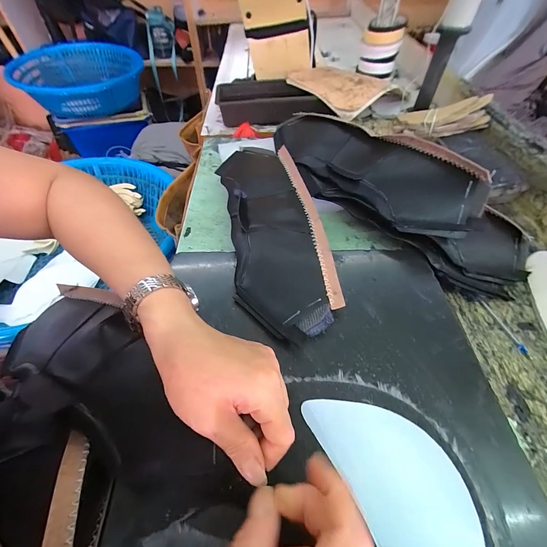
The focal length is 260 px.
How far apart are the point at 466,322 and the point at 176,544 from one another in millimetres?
329

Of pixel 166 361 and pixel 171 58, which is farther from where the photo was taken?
pixel 171 58

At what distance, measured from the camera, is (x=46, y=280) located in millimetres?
613

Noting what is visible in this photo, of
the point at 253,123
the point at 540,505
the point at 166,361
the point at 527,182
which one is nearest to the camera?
the point at 166,361

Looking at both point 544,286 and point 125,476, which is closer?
point 125,476

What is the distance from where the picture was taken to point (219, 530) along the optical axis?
0.485 ft

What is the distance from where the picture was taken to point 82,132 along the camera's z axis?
49.01 inches

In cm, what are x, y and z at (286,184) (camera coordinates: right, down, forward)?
(1.8, -12.9, 37.2)

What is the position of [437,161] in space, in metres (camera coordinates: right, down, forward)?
(0.200, -0.137, 0.313)

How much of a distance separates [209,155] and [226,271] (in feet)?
0.957

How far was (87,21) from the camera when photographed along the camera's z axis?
140.3 cm

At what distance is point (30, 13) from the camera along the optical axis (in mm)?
1395

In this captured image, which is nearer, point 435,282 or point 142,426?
point 142,426

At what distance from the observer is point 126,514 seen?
0.561 feet

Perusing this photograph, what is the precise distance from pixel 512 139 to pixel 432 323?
14.86 inches

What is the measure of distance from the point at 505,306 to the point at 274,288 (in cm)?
28.1

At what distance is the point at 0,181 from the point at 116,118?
130.5cm

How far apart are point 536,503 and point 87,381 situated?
353 millimetres

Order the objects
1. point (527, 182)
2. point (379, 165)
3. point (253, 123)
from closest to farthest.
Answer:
point (379, 165)
point (527, 182)
point (253, 123)

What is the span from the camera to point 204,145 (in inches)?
20.49

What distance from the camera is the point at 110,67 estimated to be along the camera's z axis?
1372 mm

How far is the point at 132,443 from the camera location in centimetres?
18.9

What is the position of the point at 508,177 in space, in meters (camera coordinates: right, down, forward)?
(0.349, -0.143, 0.381)
